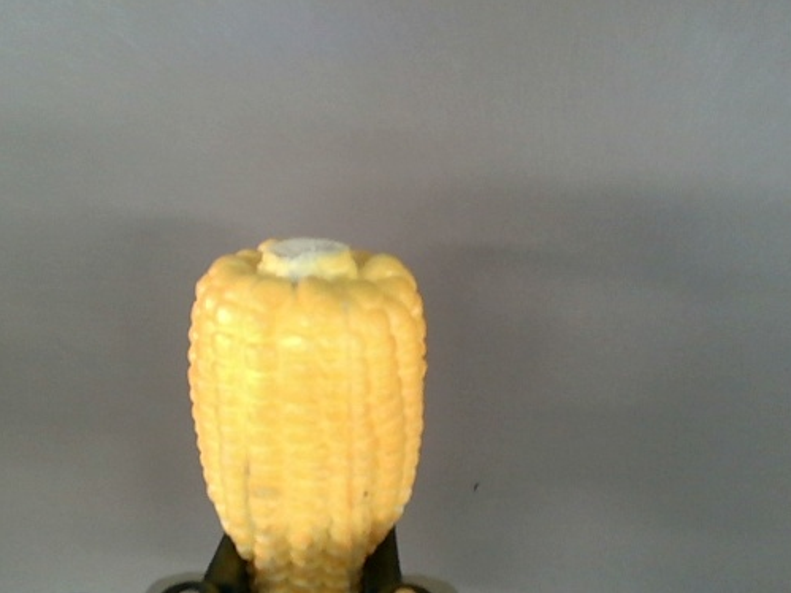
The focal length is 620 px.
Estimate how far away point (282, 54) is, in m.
0.214
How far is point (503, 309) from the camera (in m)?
0.245
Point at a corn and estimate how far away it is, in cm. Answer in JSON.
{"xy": [308, 327], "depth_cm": 11.2}
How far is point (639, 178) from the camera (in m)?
0.227
